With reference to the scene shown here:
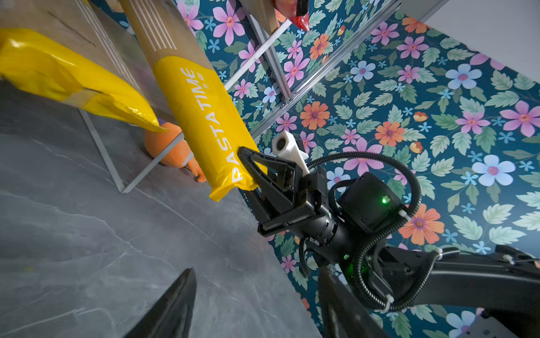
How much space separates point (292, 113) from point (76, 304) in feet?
2.68

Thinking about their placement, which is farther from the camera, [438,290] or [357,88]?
[357,88]

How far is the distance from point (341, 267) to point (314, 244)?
55 mm

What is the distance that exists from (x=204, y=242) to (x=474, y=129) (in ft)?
2.79

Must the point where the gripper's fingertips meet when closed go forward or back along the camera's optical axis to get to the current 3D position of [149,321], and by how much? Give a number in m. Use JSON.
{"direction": "back", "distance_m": 0.032}

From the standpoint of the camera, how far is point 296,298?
60.2cm

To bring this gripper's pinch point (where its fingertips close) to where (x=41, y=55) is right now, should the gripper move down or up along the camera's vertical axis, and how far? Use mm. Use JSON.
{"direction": "up", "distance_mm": 104}

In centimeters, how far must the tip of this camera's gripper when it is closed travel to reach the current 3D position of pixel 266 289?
46.1

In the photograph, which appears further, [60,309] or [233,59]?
[233,59]

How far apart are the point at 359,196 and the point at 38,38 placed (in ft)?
0.99

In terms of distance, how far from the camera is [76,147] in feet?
0.97

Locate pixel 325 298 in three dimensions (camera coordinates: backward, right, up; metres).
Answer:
(-0.086, 0.030, -0.054)

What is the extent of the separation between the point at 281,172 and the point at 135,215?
249 millimetres

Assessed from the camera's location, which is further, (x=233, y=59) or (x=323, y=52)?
(x=323, y=52)

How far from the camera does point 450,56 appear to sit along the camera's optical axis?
0.65 metres

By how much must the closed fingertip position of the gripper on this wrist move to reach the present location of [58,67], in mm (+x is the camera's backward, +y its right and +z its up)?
(-3, -103, 101)

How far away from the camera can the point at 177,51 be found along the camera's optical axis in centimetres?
21.4

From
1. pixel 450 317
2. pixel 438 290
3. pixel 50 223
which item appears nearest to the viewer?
pixel 50 223

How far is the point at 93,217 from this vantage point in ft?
0.83

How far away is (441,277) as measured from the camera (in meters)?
0.24

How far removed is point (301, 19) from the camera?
199 mm

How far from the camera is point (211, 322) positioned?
0.30 meters

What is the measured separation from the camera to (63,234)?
214 mm

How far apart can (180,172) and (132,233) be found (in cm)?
23.4

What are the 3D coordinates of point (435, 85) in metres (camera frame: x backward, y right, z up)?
(-0.648, 0.610, 0.275)

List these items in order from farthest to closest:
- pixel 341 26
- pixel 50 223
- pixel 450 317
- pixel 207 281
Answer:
1. pixel 341 26
2. pixel 450 317
3. pixel 207 281
4. pixel 50 223

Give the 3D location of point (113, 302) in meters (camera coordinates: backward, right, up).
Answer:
(-0.213, -0.165, -0.139)
